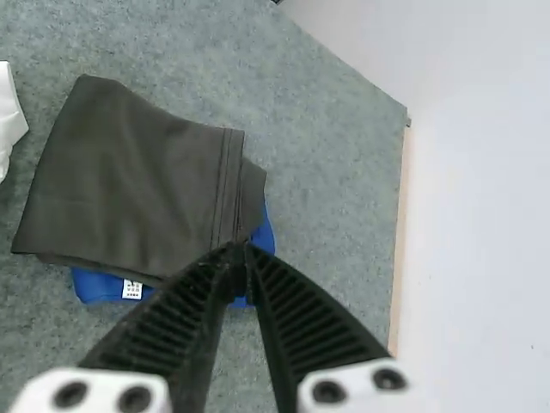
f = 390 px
Q: camera-to-point <213, 282> minus camera-to-point <51, 379> (millimetres)? No need to be exact.
A: Subtracting the depth of point <51, 379> from that of point <213, 282> gives 37 mm.
Q: camera-to-point <292, 58> minus camera-to-point <121, 271> (millimetres)? No need to be exact.
A: Subtracting the depth of point <121, 271> from that of point <292, 58> gives 184 mm.
Q: camera-to-point <454, 392> minus camera-to-point <102, 286> (millimetres)? No need to be exact.
A: Subtracting the depth of point <102, 286> from that of point <454, 392> gives 138 mm.
Q: camera-to-point <183, 167> minus camera-to-blue shirt at pixel <103, 287> (millimetres)? No need to be exact.
A: Subtracting the depth of the blue shirt at pixel <103, 287> from that of point <183, 167> gives 55 mm.
Q: How much distance lies between the blue shirt at pixel <103, 287> and point <292, 58>, point to point (millimetres)? No need to be exact.
A: The actual distance between the blue shirt at pixel <103, 287> and point <292, 58> is close to 335 mm.
